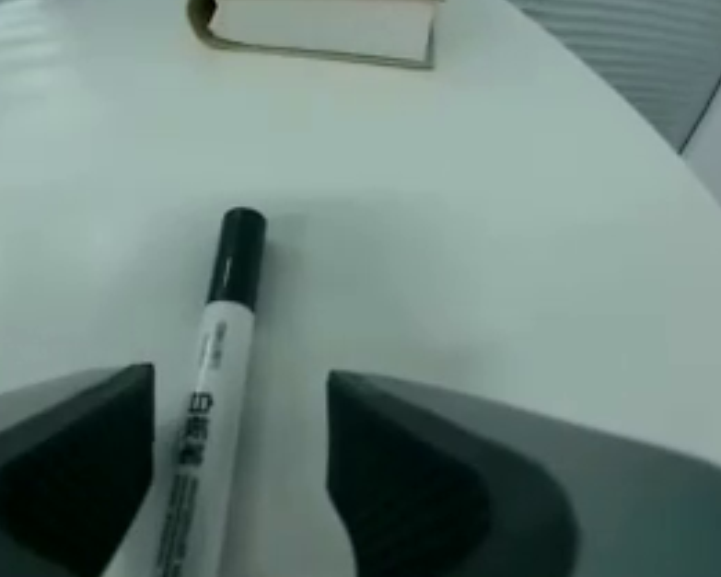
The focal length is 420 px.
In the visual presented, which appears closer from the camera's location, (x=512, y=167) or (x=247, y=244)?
(x=247, y=244)

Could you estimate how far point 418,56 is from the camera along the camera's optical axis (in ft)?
0.740

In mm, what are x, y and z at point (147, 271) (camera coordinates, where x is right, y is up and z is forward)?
(-77, 3, 140)

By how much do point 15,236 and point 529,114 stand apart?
10.42 inches

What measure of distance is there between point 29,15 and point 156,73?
242 millimetres

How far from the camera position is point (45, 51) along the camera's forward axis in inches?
8.78

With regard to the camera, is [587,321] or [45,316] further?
[587,321]

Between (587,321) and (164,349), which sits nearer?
(164,349)

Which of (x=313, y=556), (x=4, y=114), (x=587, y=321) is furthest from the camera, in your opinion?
(x=4, y=114)

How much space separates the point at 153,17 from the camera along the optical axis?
25.8cm

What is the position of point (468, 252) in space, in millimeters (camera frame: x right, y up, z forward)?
(41, 13, 162)

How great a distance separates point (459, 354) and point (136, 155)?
0.536 feet

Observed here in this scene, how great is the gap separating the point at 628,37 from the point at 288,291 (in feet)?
2.204

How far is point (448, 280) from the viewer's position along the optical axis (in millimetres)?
155

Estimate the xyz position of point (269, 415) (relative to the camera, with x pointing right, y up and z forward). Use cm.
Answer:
(-2.5, -3.8, 12.2)

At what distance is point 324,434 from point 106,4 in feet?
1.330

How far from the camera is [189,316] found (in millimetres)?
134

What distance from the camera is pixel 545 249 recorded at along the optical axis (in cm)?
16.7

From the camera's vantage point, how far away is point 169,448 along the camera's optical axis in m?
0.115

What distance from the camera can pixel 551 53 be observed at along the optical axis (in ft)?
0.856

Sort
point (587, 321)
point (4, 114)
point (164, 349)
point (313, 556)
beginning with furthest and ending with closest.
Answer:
1. point (4, 114)
2. point (587, 321)
3. point (164, 349)
4. point (313, 556)

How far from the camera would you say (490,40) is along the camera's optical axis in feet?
0.865

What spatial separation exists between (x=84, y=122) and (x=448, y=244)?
196 millimetres
